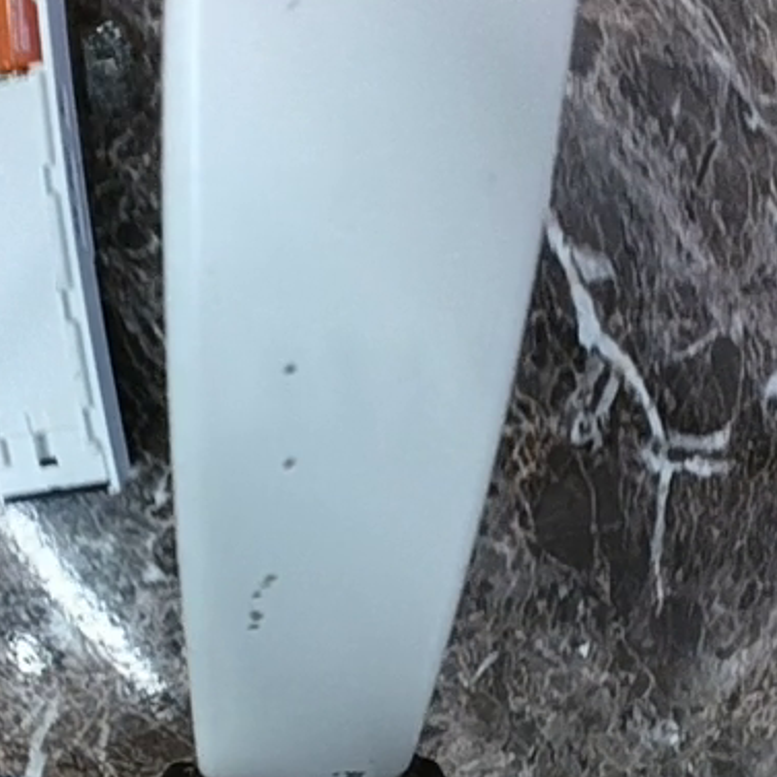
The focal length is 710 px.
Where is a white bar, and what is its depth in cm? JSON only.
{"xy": [363, 91], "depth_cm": 4.6}
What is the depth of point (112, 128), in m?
0.15
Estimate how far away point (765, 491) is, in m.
0.19
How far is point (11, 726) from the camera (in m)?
0.18
